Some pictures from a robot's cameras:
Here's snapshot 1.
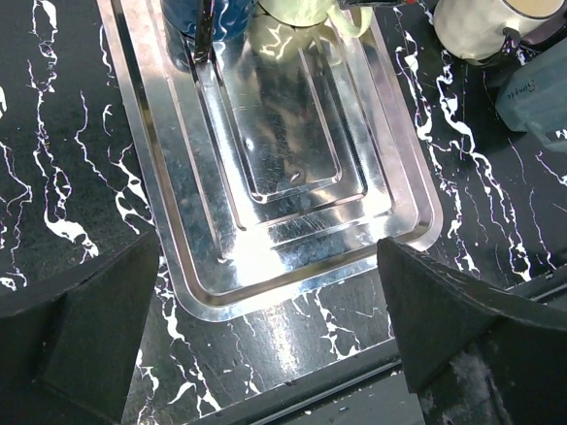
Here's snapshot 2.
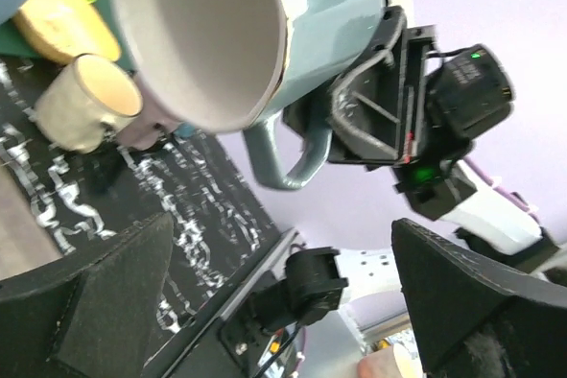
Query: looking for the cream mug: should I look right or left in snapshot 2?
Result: left
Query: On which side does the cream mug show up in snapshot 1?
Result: right
